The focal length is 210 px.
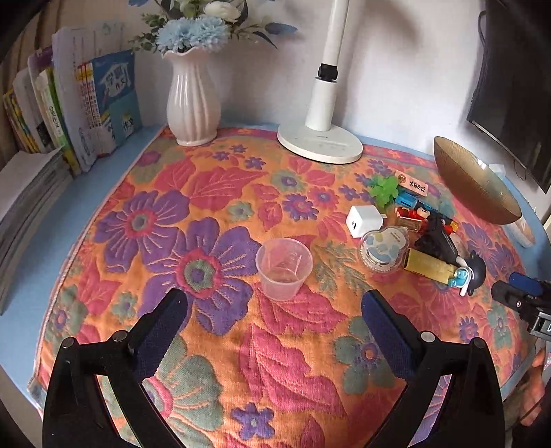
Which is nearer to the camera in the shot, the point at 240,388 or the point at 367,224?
the point at 240,388

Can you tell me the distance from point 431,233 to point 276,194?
18.3 cm

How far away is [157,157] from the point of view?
0.947 feet

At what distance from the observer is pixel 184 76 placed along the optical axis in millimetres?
241

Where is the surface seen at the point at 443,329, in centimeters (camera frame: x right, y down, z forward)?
(16.6, 10.2, 14.2)

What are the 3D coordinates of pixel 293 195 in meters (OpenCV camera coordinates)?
(0.022, -0.034, 0.253)

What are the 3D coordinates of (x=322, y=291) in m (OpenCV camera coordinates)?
(0.040, 0.056, 0.169)

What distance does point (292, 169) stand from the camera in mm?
292

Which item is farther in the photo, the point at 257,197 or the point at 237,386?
the point at 257,197

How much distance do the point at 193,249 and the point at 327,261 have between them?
12.3cm

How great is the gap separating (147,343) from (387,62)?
55.8cm

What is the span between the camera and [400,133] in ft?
1.457

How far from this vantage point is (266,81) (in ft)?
1.224

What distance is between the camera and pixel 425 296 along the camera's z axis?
0.169m

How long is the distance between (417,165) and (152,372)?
0.499m

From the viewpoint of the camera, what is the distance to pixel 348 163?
322mm

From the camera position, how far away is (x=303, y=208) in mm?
239

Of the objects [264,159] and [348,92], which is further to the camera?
[348,92]

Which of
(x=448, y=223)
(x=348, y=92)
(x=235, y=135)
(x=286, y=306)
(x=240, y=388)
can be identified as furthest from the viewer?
(x=348, y=92)

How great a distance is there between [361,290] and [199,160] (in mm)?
265

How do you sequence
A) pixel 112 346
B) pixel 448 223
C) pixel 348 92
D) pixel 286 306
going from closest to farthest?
pixel 112 346 → pixel 286 306 → pixel 448 223 → pixel 348 92

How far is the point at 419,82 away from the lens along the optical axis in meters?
0.336

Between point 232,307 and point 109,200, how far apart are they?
0.699ft
